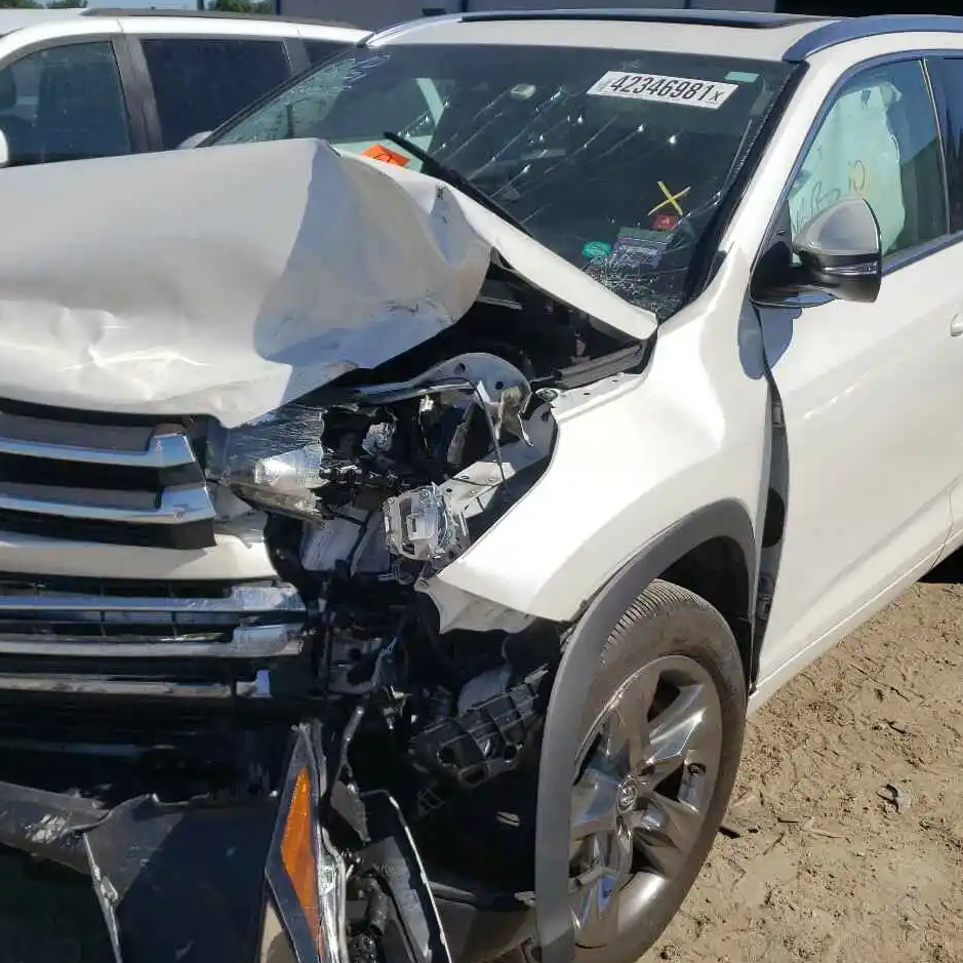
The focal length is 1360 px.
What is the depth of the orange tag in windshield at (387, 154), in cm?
343.8
